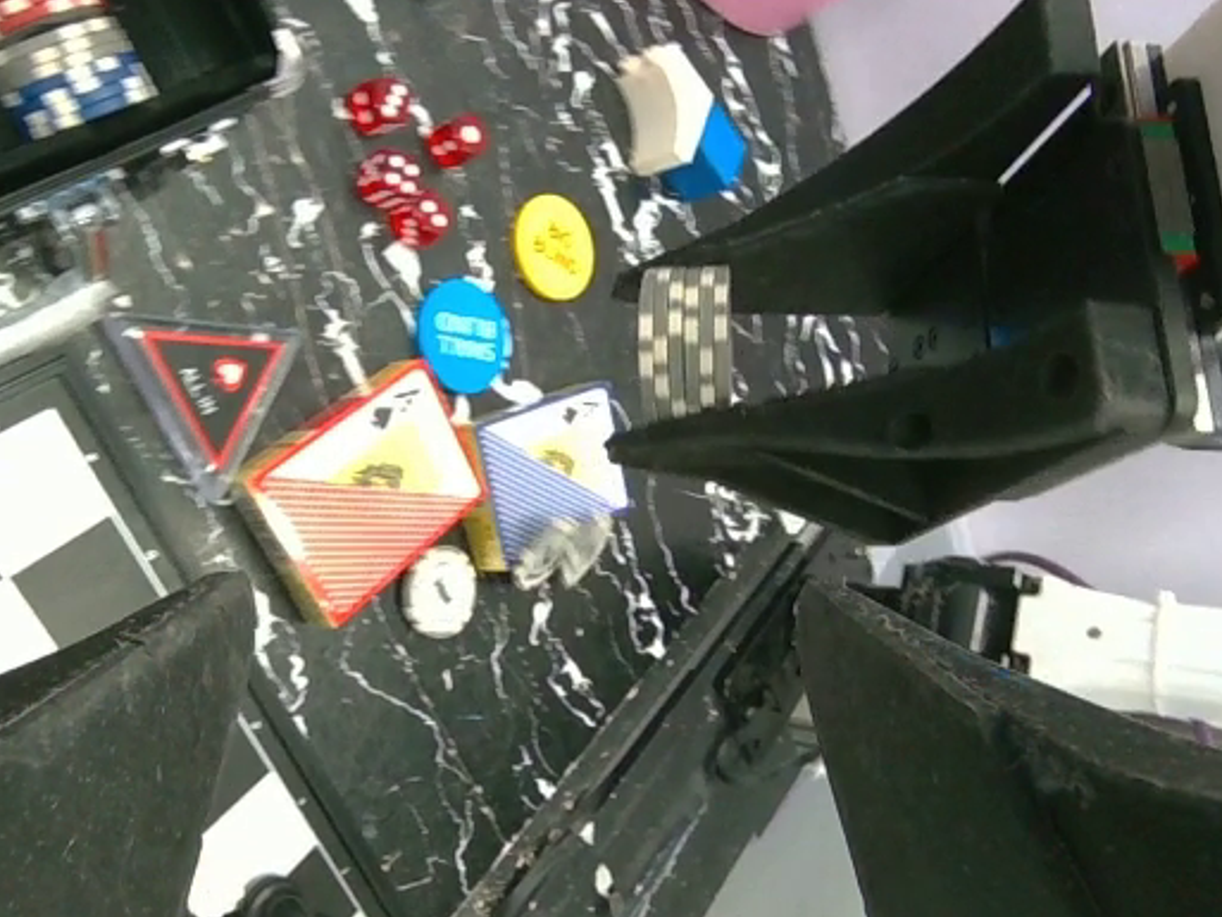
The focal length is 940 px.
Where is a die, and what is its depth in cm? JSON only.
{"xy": [460, 139], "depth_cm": 39.4}
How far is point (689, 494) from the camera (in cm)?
53.8
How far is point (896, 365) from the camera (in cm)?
25.7
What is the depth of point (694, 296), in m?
0.221
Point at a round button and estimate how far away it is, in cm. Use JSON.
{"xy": [556, 241], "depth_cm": 45.2}
